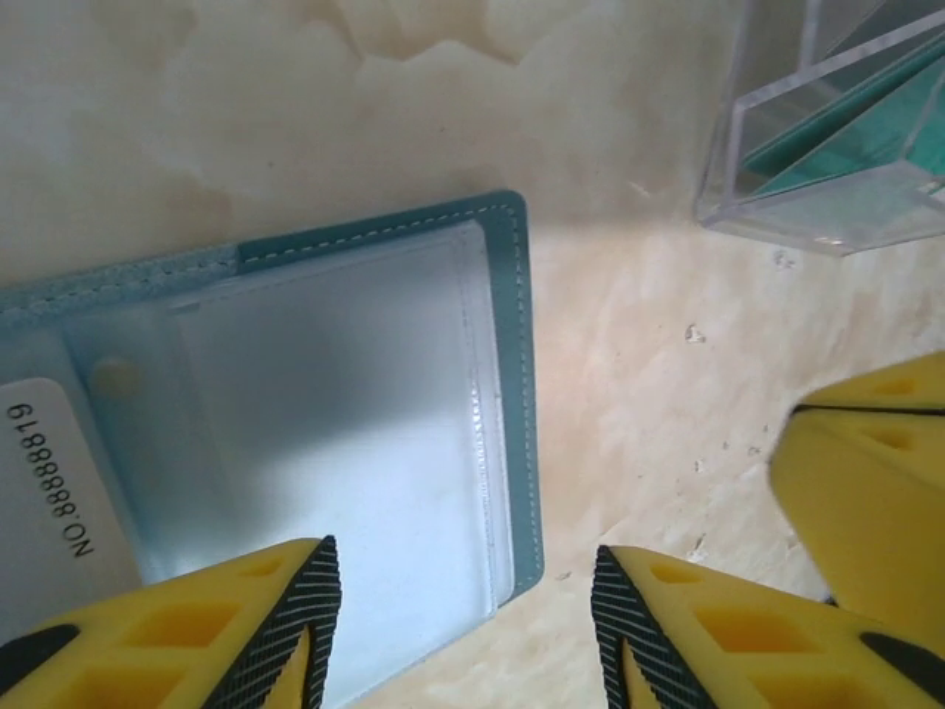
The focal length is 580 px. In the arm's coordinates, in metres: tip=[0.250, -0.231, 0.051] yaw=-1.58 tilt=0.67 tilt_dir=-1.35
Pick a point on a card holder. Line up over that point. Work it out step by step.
Card holder: pixel (369, 399)
Where the gripper would land: (379, 496)
Error right in the picture ≈ -0.001 m
Error up in the picture ≈ 0.021 m
Picture right, in the arm's axes = (cos(yaw), sin(yaw)) = (cos(-1.58), sin(-1.58)) = (-0.009, -1.000)
Picture up, in the arm's axes = (-sin(yaw), cos(yaw)) = (1.000, -0.009)
Move = error right × picture right + error up × picture up = -0.001 × (-0.009, -1.000) + 0.021 × (1.000, -0.009) = (0.021, 0.001) m
New position = tip + move = (0.250, -0.231) + (0.021, 0.001) = (0.271, -0.230) m
Length of the move = √(0.021² + 0.001²) = 0.021 m
Lined up before moving (within 0.02 m)? 0.021 ≥ 0.02, so no
